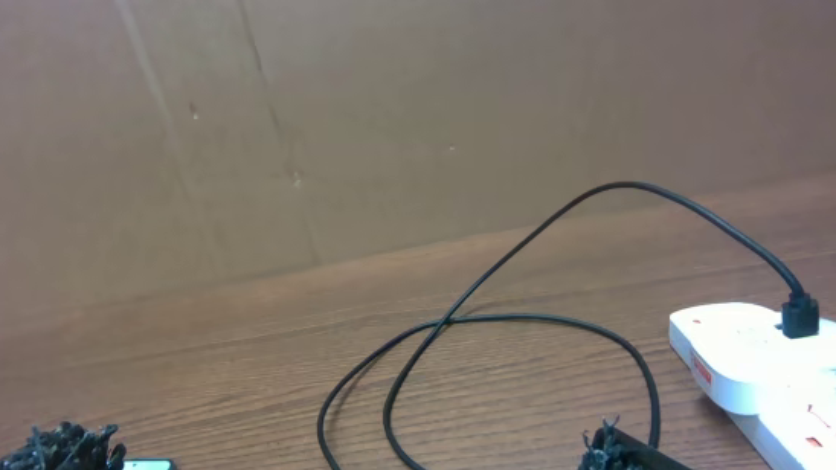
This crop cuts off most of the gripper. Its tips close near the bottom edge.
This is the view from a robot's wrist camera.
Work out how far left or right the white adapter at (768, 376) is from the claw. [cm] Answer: 21.4 cm to the right.
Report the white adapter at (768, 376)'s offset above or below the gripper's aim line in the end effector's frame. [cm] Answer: 8.3 cm down.
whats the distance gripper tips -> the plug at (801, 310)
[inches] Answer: About 11.1 in.
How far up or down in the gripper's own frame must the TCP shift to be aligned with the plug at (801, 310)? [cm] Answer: 5.3 cm down.
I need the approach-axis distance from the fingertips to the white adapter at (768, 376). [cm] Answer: About 13.6 cm.
